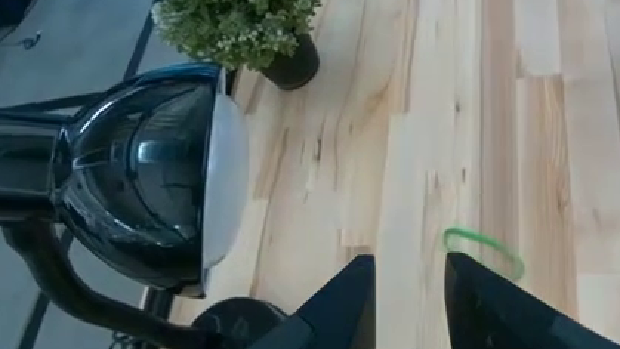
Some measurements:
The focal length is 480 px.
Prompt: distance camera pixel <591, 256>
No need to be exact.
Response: About 14 inches

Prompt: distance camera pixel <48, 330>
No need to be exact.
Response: About 71 inches

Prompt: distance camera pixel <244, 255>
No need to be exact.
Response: About 20 inches

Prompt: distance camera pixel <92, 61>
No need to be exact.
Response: About 107 inches

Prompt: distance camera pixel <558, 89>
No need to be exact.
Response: About 17 inches

